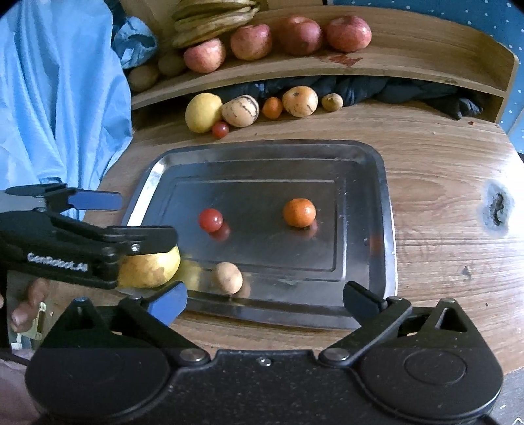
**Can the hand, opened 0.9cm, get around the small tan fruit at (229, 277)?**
no

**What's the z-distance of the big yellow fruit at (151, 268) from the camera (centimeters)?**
Around 20.2cm.

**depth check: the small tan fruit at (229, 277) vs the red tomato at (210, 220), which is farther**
The red tomato is further.

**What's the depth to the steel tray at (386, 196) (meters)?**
Roughly 0.217m.

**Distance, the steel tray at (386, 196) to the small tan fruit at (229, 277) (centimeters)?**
About 16.6cm.

